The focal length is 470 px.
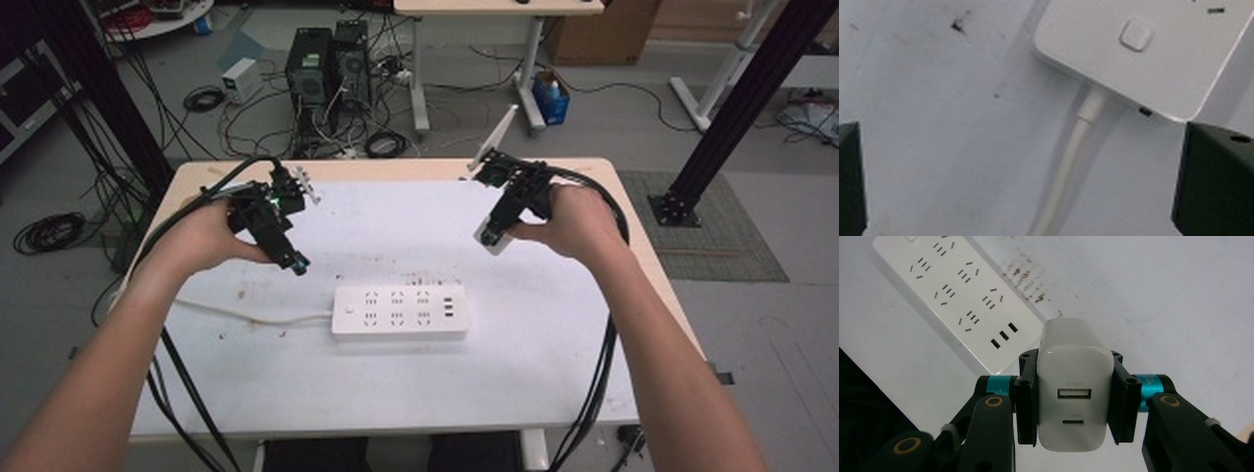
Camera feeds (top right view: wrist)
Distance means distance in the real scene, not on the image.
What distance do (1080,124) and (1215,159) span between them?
0.445 feet

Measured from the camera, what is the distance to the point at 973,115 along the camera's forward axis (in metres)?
0.25

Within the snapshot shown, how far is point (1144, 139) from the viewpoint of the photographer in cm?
25.6

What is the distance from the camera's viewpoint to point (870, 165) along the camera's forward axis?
9.81 inches

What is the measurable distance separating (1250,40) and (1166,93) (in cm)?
6.3

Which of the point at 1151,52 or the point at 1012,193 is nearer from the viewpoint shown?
the point at 1151,52

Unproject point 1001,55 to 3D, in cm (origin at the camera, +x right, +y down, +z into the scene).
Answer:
(-2.4, -3.3, 25.2)

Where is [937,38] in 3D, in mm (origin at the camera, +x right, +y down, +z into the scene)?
(-59, -43, 251)

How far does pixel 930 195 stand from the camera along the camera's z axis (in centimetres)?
25.1

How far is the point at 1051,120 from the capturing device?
25.4 cm

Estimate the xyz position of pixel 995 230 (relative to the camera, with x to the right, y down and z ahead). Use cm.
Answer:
(-2.8, 6.1, 25.2)

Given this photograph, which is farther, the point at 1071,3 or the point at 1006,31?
the point at 1006,31

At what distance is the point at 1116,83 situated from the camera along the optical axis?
226 mm

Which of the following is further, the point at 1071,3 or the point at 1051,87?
the point at 1051,87

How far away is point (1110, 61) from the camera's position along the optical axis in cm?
22.6

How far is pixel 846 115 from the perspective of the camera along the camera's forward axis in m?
0.25

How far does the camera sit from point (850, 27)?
249mm

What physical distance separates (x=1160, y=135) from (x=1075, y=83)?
0.169 ft

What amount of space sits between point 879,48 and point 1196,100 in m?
0.16

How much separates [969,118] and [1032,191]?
5.2cm

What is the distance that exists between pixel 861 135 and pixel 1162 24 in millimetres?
164
